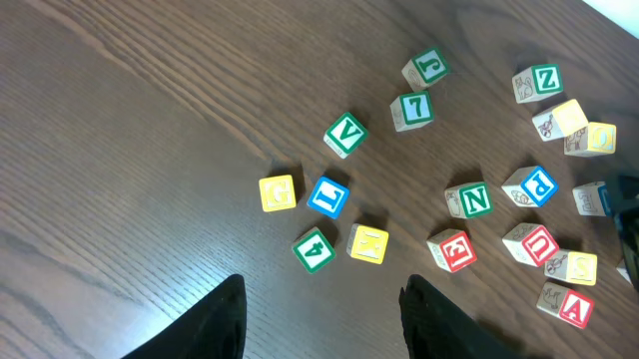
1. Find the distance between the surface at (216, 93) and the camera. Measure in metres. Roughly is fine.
Approx. 0.33 metres
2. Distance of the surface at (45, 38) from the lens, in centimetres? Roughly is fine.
Approx. 32 centimetres
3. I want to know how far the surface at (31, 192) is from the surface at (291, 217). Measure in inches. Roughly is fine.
Approx. 10 inches
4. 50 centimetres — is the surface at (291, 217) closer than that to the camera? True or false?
True
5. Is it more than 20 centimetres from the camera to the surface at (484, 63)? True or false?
True
